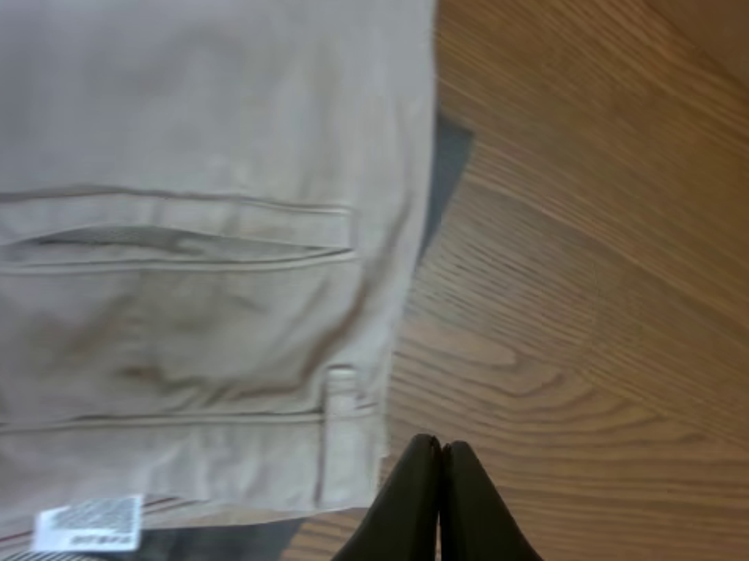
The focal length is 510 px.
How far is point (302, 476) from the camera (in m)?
0.207
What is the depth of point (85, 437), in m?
0.184
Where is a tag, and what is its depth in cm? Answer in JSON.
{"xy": [98, 524], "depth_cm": 19.6}
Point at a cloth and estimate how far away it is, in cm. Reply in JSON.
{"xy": [195, 128], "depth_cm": 18.4}
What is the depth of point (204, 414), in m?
0.193
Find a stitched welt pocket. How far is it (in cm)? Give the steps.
Location: (30, 231)
Edge pixels: (144, 196), (145, 265)
Apparent size = √((145 - 144)² + (265 - 196)²) = 69 px
Real size ≈ 2.5 cm
Depth = focal length × real size / apparent size = 510 × 2.5 / 69 = 18.5 cm
